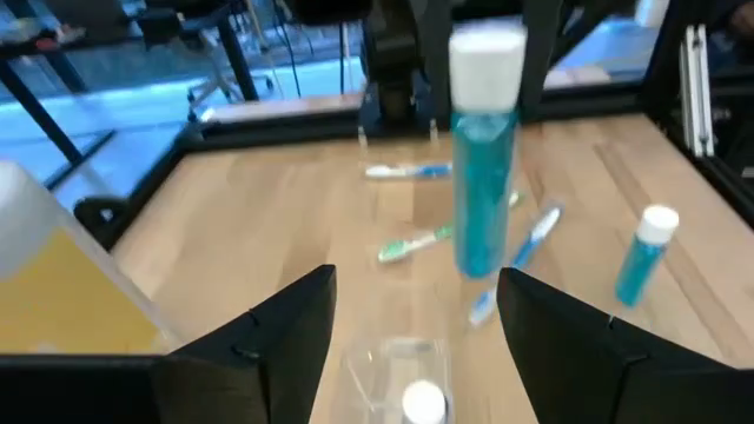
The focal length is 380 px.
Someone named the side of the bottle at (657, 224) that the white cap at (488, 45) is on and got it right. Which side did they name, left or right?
Left.

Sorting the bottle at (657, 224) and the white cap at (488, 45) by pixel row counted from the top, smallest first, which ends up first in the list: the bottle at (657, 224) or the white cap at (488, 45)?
The white cap.

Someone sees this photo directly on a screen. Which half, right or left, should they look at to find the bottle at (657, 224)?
Right.

